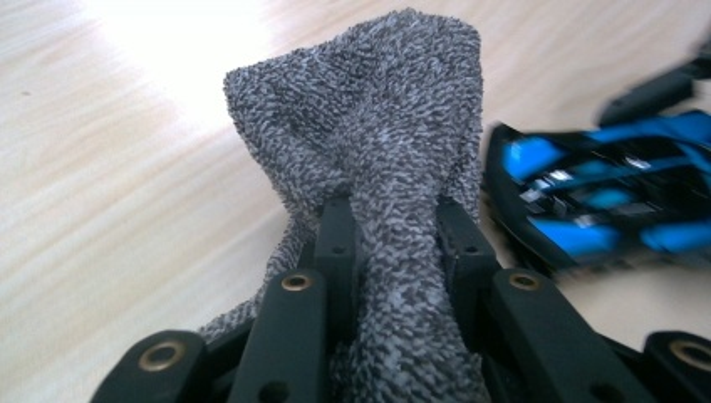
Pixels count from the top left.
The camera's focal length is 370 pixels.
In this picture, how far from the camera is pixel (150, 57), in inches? approx. 8.5 inches
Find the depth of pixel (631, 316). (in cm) approx. 15.0 centimetres
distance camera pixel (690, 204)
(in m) approx. 0.143 metres
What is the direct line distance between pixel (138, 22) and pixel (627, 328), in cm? approx. 31.4 centimetres
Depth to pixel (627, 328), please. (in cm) approx. 14.7 centimetres
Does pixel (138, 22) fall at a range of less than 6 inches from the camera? no
